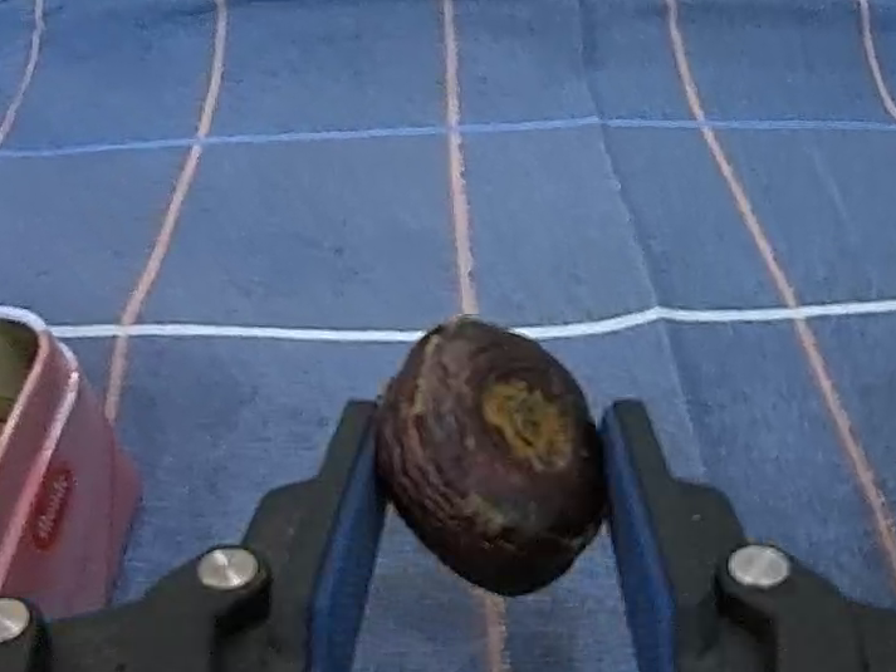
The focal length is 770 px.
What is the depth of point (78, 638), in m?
0.067
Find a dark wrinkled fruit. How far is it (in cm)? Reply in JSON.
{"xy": [490, 460], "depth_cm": 10.0}
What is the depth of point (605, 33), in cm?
28.6
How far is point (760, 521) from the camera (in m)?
0.151
